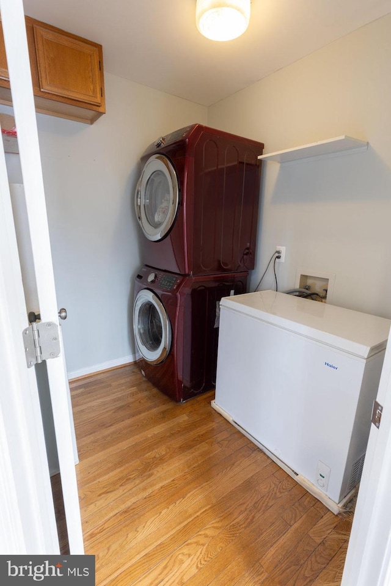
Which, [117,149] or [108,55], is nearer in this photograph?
[108,55]

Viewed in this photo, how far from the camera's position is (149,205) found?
77.9 inches

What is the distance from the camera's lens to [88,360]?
229 centimetres

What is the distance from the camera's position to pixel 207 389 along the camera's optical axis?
82.9 inches

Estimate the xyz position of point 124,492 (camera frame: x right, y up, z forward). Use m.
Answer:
(-0.34, -0.96, 1.32)

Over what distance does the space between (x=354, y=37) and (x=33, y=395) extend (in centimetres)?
218

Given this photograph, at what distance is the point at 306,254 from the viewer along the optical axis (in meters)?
1.84

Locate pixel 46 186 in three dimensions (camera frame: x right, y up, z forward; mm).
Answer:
(-1025, 734, 1884)

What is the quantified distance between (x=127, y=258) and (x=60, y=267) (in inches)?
21.0

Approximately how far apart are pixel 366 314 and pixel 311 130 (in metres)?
1.18

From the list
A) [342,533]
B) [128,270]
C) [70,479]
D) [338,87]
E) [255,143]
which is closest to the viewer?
[70,479]

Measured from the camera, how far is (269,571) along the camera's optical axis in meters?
1.03

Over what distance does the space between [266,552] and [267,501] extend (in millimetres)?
215

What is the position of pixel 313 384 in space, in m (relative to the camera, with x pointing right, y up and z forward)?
(0.54, -0.42, 1.25)

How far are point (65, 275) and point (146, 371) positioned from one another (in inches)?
38.0

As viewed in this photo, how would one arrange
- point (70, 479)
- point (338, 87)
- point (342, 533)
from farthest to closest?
point (338, 87)
point (342, 533)
point (70, 479)

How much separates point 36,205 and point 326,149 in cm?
155

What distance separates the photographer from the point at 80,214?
6.73ft

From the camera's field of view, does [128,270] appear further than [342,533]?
Yes

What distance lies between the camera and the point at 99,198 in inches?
83.2

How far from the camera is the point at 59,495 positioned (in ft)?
4.29

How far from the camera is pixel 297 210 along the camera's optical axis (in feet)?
6.12

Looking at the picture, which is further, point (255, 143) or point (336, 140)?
point (255, 143)
